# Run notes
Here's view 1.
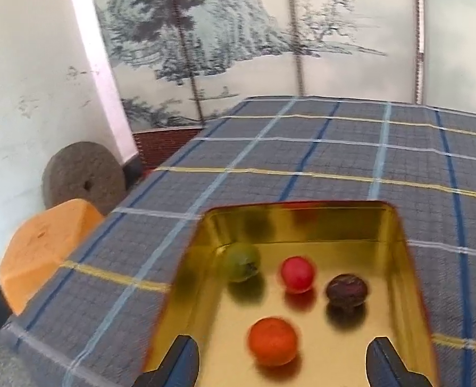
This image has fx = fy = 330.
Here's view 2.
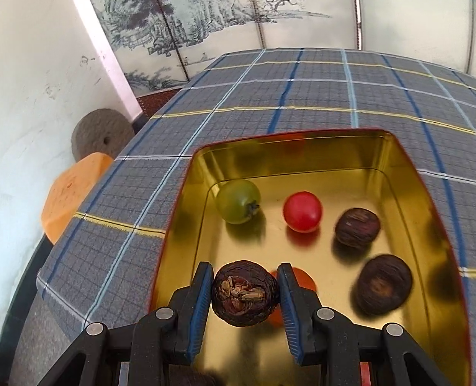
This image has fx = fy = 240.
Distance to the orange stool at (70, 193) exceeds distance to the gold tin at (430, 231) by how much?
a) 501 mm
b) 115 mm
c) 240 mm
a)
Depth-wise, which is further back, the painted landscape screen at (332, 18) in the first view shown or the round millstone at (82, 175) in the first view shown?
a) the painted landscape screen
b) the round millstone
b)
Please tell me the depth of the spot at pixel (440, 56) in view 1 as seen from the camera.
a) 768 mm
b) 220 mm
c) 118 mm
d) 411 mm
a)
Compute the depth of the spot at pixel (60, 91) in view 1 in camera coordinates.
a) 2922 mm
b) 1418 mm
b)
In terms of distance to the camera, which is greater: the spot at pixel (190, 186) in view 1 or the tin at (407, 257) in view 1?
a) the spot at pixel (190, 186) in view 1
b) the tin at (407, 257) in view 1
a)
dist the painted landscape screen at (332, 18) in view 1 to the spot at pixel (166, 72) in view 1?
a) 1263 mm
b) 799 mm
b)
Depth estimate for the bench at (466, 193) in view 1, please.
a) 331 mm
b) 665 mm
a)
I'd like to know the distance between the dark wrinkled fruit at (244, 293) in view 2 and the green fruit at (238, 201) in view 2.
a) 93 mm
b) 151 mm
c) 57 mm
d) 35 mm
a)
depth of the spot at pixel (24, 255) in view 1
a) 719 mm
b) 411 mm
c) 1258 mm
a)
